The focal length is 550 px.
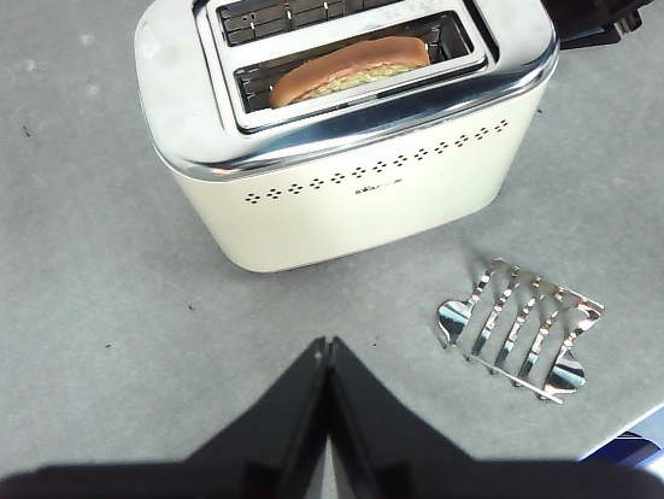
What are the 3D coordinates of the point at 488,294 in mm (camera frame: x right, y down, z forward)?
(128, 37, 448)

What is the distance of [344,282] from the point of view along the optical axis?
46.1cm

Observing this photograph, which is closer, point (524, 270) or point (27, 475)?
point (27, 475)

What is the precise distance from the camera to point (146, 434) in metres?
0.43

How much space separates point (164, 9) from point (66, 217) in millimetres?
250

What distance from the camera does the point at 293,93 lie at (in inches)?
12.45

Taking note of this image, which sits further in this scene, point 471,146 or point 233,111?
point 471,146

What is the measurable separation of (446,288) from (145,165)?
304mm

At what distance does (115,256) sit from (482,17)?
14.05 inches

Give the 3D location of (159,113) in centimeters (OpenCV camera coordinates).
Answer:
(-9.9, -7.8, 31.4)

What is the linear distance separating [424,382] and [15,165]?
0.44m

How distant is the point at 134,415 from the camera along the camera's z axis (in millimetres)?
433

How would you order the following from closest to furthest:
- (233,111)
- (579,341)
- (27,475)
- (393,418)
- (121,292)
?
1. (27,475)
2. (393,418)
3. (233,111)
4. (579,341)
5. (121,292)

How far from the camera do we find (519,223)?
0.47m

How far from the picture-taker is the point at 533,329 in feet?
1.43

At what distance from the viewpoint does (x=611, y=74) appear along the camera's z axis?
0.53 meters

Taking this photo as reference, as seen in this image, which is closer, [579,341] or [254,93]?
[254,93]

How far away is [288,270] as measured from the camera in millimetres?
470

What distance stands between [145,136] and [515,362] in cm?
39.6

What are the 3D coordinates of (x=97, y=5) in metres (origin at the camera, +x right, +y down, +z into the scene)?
(-0.262, -0.273, 0.610)

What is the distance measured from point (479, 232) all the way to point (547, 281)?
0.07m

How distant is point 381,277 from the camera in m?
0.46

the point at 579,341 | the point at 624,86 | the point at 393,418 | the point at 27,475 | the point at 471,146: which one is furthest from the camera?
the point at 624,86
